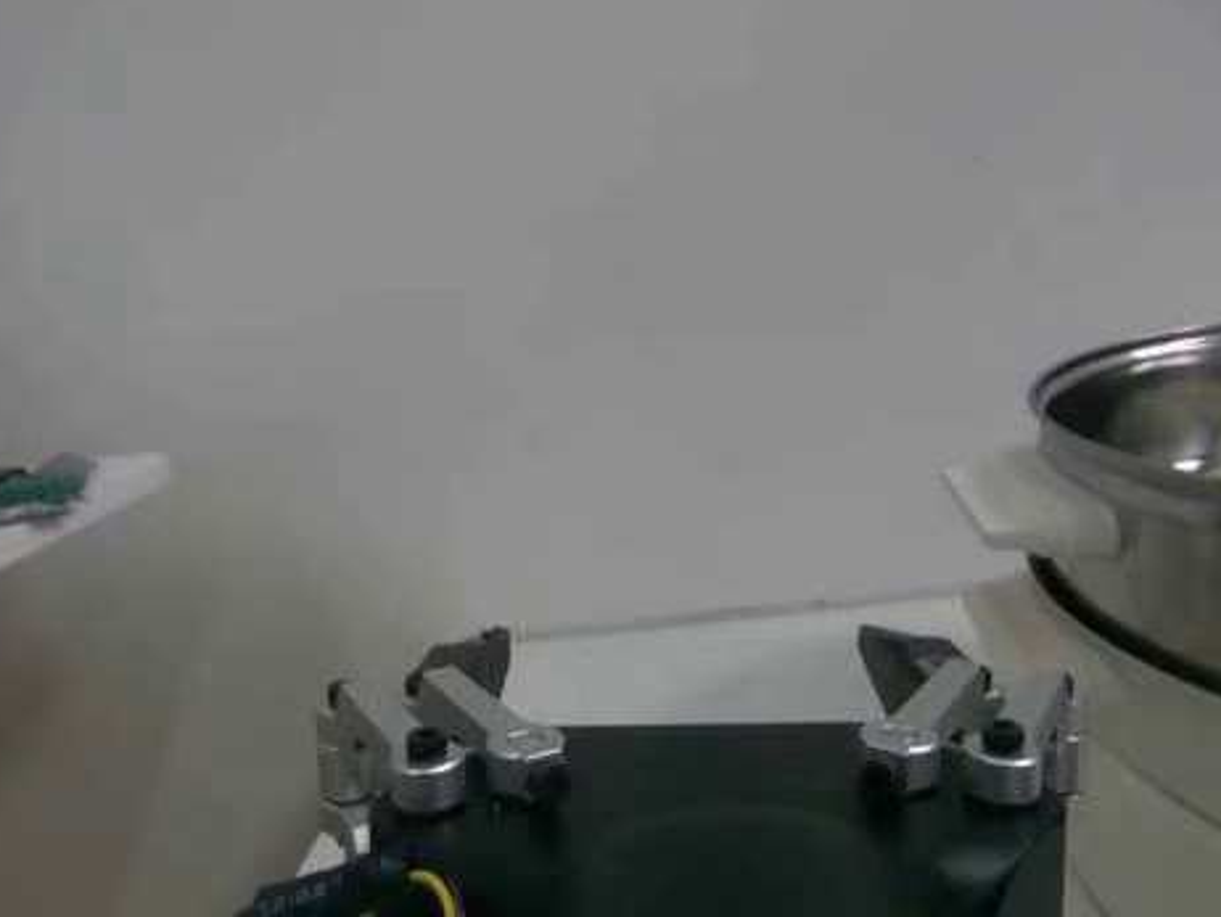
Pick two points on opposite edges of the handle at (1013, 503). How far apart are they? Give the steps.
Physical size ~ 5.2 cm
Edges: (960, 503), (1106, 503)
Apparent size = 1106 - 960 = 146 px
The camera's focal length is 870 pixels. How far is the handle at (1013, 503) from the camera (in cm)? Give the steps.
Depth = focal length * physical size / apparent size = 870 * 5.2 / 146 = 31.0 cm
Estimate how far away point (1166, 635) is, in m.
0.288
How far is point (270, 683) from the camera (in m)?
0.729
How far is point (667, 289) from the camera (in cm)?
62.5
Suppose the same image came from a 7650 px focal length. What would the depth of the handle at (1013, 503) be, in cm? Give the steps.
Depth = focal length * physical size / apparent size = 7650 * 5.2 / 146 = 272.5 cm
